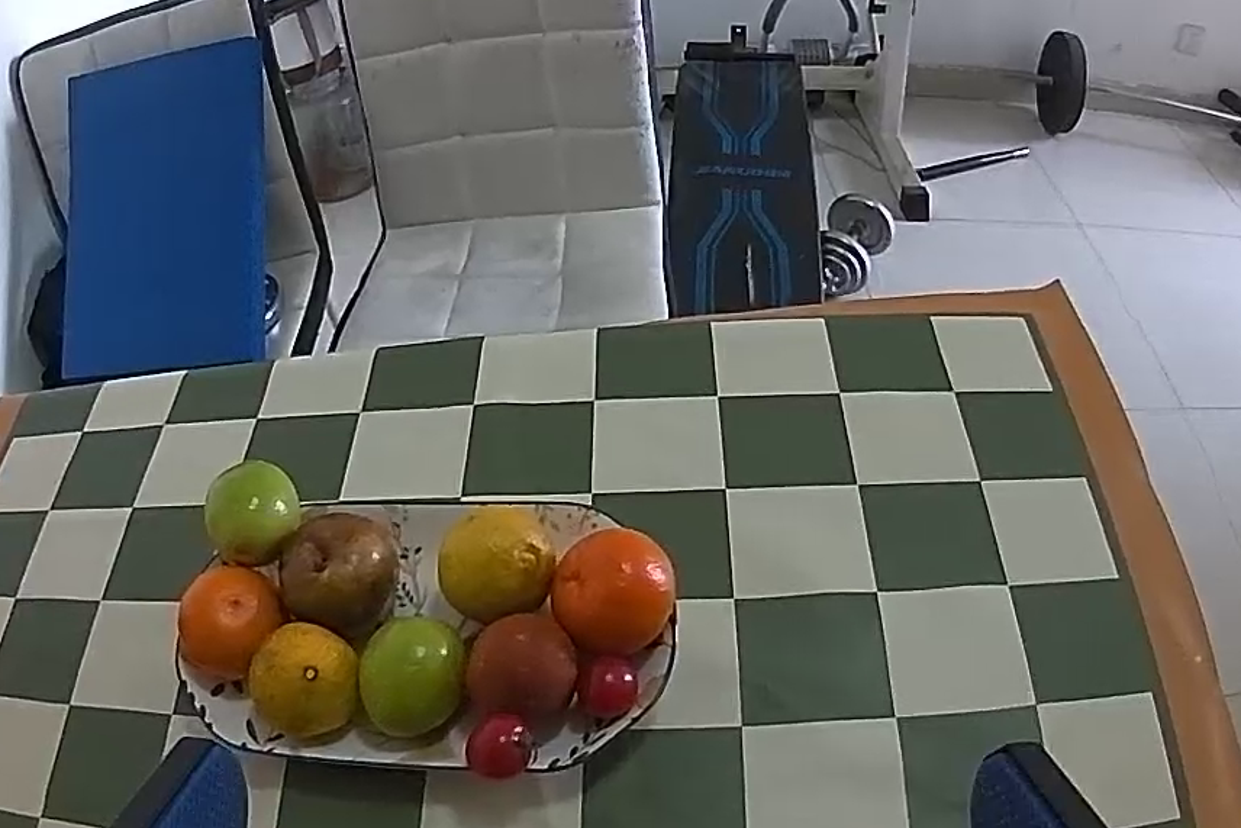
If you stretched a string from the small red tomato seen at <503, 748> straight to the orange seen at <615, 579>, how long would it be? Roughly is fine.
97 mm
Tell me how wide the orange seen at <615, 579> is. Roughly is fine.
59 mm
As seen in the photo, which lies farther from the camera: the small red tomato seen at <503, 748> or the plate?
the plate
